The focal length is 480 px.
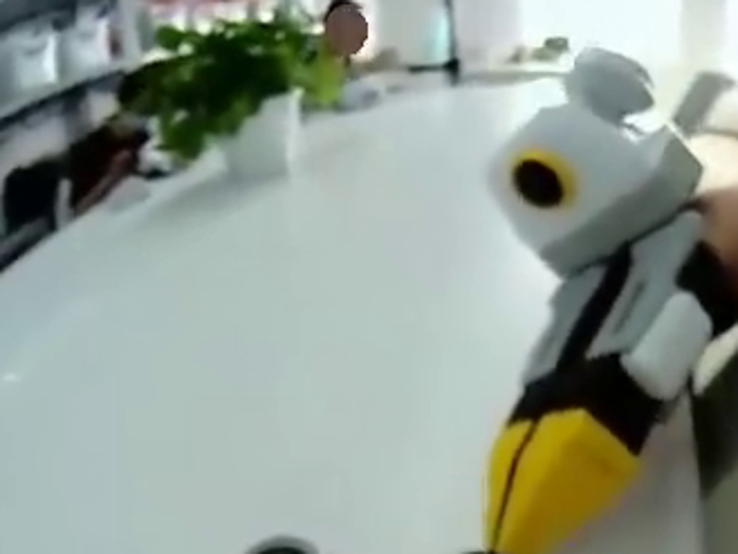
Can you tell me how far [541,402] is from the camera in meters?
0.151

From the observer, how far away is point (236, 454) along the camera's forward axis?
0.760 ft

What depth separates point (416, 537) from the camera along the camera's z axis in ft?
0.551

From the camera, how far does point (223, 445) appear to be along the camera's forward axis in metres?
0.240

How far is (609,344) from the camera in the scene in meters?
0.134

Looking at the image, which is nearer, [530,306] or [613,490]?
[613,490]

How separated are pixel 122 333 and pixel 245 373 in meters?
0.181

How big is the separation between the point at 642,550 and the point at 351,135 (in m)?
0.962

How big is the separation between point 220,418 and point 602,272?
216 millimetres

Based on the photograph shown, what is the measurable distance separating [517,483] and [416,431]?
0.098 meters

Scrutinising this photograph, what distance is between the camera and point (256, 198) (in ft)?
2.197

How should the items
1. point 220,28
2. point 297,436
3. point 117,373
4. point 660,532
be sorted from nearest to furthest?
1. point 660,532
2. point 297,436
3. point 117,373
4. point 220,28

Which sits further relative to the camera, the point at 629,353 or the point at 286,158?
the point at 286,158

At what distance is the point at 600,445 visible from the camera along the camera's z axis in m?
0.116

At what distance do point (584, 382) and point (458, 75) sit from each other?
6.713ft

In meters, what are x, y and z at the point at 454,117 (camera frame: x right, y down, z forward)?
(0.172, -0.364, 1.029)

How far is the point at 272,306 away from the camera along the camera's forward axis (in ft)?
1.205

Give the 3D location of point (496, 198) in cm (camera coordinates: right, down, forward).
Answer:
(5.2, -3.4, 19.5)

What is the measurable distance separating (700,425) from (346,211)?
1.370 feet

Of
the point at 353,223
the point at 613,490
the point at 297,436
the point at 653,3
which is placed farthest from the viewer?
the point at 653,3

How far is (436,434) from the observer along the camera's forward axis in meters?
0.216

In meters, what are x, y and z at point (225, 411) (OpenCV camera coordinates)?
(-0.087, 0.073, 0.265)
